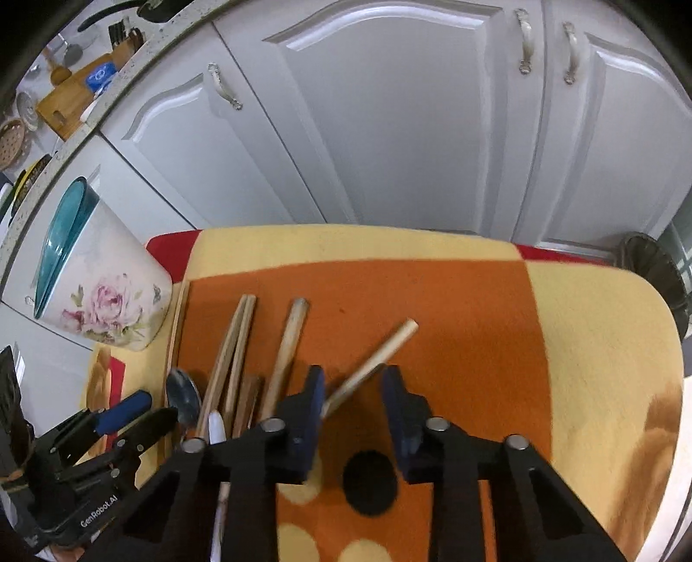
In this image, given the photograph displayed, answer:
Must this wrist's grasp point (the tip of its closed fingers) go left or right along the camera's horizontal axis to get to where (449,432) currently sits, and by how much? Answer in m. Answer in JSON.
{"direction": "right", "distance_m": 0.031}

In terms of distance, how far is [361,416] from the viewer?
4.80 inches

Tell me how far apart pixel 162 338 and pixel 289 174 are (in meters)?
0.43

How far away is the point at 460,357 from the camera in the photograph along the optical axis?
0.12 metres

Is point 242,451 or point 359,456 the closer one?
point 242,451

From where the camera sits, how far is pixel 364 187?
501 mm

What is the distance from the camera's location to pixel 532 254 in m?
0.13

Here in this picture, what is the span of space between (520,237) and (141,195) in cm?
98.2

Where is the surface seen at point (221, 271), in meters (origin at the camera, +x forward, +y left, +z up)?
(0.195, 0.101, 0.028)

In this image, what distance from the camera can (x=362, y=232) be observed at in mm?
167

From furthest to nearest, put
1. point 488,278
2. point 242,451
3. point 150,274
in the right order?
point 150,274 > point 488,278 > point 242,451

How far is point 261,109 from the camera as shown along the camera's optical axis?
343 millimetres

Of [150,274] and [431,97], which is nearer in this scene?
[150,274]

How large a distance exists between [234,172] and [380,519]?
628 mm

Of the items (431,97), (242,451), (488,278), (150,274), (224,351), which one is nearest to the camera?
(242,451)

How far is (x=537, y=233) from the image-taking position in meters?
0.48

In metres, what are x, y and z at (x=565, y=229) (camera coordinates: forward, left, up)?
(0.433, -0.486, 0.173)

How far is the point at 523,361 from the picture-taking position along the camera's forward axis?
0.11m

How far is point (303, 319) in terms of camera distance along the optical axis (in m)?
0.15

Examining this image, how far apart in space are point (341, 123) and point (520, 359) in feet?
1.39

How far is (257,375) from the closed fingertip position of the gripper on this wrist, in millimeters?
55

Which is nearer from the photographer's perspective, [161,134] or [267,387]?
[267,387]

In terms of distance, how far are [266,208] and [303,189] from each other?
0.435ft

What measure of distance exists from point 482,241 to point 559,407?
4.01 inches

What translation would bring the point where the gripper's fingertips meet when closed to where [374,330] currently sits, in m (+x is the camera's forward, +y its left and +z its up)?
(0.009, -0.012, 0.024)

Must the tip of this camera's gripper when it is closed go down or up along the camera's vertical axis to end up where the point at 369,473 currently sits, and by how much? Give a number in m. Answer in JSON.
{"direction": "down", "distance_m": 0.042}

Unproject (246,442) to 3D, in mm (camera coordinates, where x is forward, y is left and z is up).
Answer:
(70, 31, -42)
